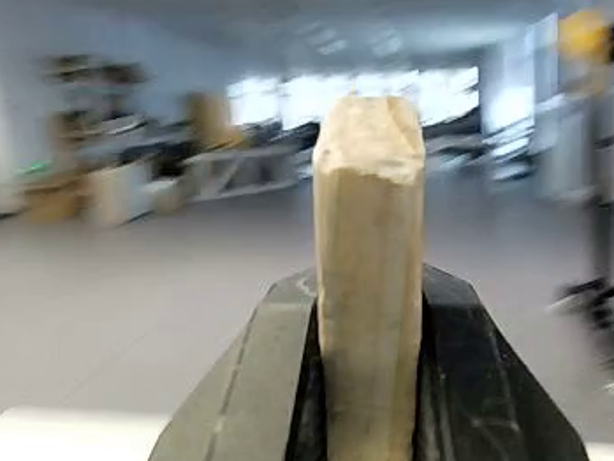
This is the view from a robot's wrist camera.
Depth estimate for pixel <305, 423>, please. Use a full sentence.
In this image, the depth of pixel <305, 423> is roughly 6.5 cm.
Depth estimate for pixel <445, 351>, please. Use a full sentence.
In this image, the depth of pixel <445, 351> is roughly 6.9 cm.
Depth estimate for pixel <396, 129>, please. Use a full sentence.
In this image, the depth of pixel <396, 129> is roughly 7.0 cm.
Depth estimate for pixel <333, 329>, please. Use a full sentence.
In this image, the depth of pixel <333, 329> is roughly 7.0 cm.
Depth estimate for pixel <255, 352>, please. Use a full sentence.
In this image, the depth of pixel <255, 352> is roughly 7.3 cm.
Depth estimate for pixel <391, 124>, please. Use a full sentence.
In this image, the depth of pixel <391, 124> is roughly 7.1 cm.
